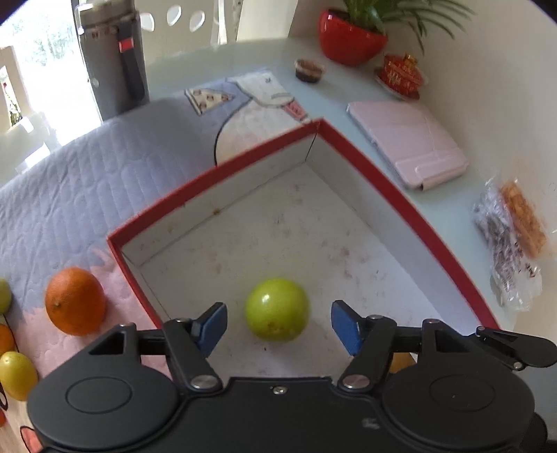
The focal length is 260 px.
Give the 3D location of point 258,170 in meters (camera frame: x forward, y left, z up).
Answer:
(0.232, 0.019, 0.067)

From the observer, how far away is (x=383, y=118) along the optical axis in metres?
0.39

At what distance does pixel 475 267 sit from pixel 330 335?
0.29 m

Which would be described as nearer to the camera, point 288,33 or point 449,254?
point 449,254

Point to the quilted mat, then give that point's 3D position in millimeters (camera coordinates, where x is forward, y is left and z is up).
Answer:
[87,181], at (223, 211, 68)

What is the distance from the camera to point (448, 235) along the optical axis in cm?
33.4

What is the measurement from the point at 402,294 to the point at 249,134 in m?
0.25

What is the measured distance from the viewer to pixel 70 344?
165 mm

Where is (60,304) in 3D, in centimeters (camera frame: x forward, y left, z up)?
(13.9, 16.5, -4.5)

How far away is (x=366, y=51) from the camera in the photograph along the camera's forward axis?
1.365 ft

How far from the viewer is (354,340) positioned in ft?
0.34

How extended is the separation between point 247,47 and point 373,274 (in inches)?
19.77

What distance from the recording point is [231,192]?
0.753 ft

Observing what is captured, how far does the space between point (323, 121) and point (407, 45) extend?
457 mm

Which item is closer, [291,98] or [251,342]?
[251,342]

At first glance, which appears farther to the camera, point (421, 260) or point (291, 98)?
point (291, 98)

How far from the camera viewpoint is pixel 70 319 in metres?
0.14

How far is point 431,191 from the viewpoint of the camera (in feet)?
1.19
